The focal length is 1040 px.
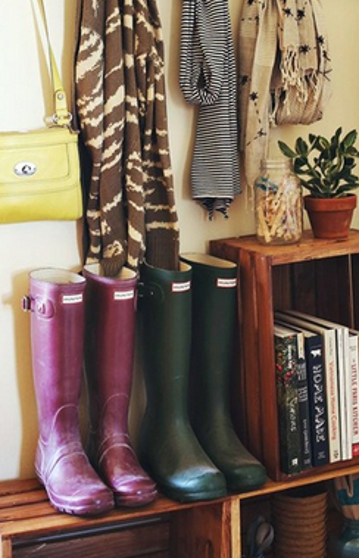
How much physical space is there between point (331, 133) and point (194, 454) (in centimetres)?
94

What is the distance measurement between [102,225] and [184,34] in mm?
496

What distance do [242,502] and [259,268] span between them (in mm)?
663

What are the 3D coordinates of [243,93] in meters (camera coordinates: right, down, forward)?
(0.16, -0.46, 2.54)

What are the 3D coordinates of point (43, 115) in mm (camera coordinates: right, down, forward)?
(-315, -378, 2395)

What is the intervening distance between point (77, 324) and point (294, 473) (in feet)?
2.05

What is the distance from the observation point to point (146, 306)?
2425mm

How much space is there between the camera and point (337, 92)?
8.93 ft

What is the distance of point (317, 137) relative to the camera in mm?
2473

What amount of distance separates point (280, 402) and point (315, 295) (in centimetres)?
43

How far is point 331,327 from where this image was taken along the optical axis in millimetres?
2483

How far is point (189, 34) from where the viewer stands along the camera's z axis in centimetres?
244

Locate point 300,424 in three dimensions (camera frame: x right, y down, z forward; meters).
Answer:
(0.28, 0.34, 2.43)

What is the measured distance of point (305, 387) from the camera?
2.43 metres

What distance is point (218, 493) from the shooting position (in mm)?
2284

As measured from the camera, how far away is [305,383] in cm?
243

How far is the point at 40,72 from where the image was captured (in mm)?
2385

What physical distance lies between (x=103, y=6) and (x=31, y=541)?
4.10ft
